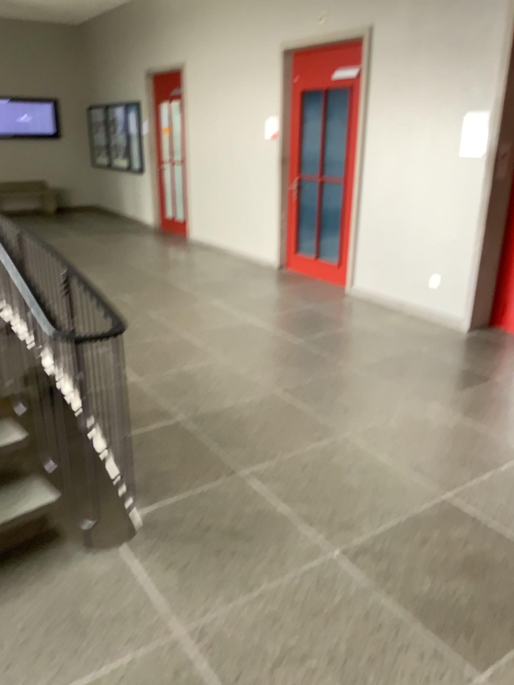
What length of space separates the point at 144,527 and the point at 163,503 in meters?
0.17

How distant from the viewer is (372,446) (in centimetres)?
310

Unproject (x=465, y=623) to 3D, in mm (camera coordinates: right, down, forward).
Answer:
(721, 991, 1948)

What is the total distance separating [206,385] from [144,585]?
180cm

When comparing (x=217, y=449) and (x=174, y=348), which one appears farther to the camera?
(x=174, y=348)

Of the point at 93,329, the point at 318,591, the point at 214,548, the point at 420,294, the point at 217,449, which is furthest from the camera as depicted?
the point at 420,294

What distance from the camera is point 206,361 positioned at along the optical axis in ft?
13.7

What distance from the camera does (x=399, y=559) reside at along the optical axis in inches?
88.8

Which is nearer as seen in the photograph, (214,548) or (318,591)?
(318,591)

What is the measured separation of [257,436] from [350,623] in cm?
133

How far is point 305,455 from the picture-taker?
2.99 meters

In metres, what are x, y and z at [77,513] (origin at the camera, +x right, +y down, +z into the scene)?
(-0.70, 0.71, 2.24)

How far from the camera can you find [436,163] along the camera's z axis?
4699 mm

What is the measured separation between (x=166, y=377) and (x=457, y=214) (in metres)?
2.71

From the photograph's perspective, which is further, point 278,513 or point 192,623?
point 278,513

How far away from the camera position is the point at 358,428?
329 cm

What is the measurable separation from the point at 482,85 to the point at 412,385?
2.36 meters

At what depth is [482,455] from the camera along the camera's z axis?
2930mm

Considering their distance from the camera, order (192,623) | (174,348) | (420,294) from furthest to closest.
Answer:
(420,294) > (174,348) > (192,623)

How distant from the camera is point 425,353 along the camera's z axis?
435 centimetres

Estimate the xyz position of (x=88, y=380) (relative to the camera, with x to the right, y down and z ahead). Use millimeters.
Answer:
(-837, 225, 2834)

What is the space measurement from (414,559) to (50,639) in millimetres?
1370

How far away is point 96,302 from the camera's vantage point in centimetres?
274
